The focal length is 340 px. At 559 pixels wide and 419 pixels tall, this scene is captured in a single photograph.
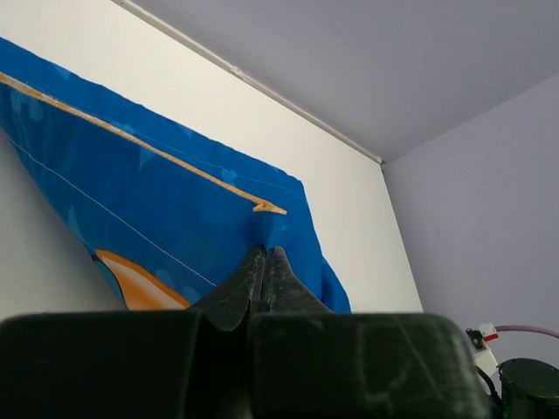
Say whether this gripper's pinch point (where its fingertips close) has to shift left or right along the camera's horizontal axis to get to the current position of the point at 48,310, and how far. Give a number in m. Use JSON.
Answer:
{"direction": "left", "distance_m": 0.183}

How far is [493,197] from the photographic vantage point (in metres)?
0.78

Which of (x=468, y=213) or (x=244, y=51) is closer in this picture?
(x=244, y=51)

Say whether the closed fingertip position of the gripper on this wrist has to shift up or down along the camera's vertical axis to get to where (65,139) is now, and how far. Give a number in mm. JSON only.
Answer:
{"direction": "up", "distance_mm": 74}

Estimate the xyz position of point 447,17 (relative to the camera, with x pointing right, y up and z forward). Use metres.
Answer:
(0.293, 0.348, 0.597)

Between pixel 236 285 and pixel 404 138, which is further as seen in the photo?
pixel 404 138

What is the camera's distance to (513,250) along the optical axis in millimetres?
731

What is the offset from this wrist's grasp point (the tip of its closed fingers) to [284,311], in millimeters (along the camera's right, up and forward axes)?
(6, -6, -71)

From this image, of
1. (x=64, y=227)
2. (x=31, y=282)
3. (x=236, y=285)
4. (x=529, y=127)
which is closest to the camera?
(x=236, y=285)

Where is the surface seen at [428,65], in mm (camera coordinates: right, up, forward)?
(298, 303, 690)

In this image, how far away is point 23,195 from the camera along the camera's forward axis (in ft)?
0.96

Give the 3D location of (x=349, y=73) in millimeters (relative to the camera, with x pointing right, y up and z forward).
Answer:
(136, 282, 682)

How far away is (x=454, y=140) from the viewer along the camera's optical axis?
0.88 metres

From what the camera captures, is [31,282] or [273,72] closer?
[31,282]

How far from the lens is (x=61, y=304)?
281 mm

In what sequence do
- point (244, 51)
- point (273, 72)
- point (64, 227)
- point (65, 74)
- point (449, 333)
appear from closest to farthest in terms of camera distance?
point (449, 333), point (64, 227), point (65, 74), point (244, 51), point (273, 72)

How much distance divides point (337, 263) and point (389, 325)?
1.897 ft

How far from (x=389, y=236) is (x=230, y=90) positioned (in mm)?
489

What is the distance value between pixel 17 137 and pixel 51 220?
0.244 ft

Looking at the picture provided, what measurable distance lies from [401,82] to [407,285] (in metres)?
0.44

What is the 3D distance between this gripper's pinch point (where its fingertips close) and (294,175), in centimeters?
47.4

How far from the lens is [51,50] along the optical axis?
370 mm

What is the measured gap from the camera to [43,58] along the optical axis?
1.175 feet

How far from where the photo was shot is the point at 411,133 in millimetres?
887

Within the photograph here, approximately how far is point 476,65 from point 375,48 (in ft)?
0.79

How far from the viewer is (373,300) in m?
0.64

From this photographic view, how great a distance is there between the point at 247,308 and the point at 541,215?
837 millimetres
